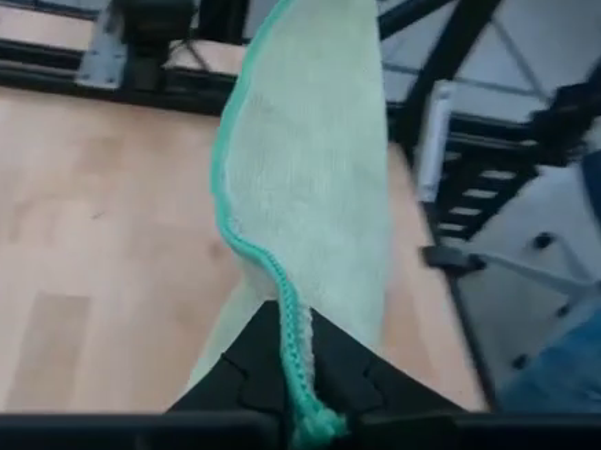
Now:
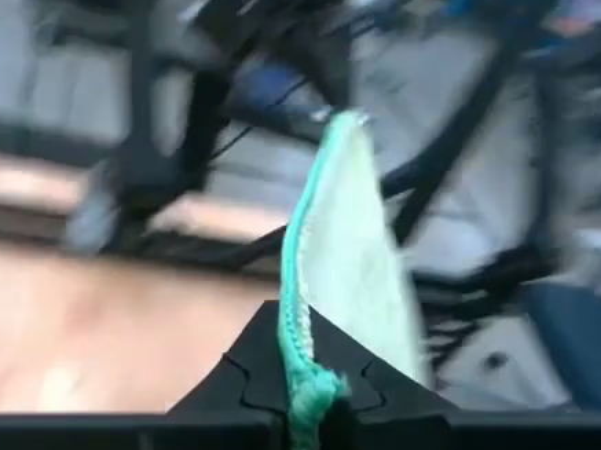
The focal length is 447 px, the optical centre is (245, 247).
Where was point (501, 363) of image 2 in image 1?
[550, 243]
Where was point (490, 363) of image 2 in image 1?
[538, 242]
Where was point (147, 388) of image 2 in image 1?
[166, 226]
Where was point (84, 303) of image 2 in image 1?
[99, 146]
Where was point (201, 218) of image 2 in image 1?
[222, 63]
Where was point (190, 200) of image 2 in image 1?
[210, 45]
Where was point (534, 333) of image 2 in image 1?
[591, 206]
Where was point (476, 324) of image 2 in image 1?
[523, 174]
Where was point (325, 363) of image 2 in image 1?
on the gripper
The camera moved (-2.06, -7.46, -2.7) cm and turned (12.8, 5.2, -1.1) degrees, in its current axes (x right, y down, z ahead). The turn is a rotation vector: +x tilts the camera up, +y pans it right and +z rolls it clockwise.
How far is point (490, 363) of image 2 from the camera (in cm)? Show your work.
Same point in image 1: (538, 242)
Lens distortion: small
Without the rotation = (538, 242) rotated by (-12.8, -5.2, 1.1) degrees = (488, 346)
Parallax in y = 346 - 363 = -17 px
Pixels from centre = 346 - 247 = 99 px
Depth = (focal length × move down - pixels from centre × move ahead) / parallax = (447 × (-7.46) - 99 × (-2.7)) / (-17) = (-3334.62 - (-267.3)) / (-17) = -3067.32 / (-17) = 180.4 cm
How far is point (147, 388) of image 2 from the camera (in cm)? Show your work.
Same point in image 1: (166, 226)
Lens distortion: small
Without the rotation = (166, 226) rotated by (-12.8, -5.2, 1.1) degrees = (121, 325)
Parallax in y = 325 - 388 = -63 px
Pixels from centre = 325 - 247 = 78 px
Depth = (focal length × move down - pixels from centre × move ahead) / parallax = (447 × (-7.46) - 78 × (-2.7)) / (-63) = (-3334.62 - (-210.6)) / (-63) = -3124.02 / (-63) = 49.6 cm
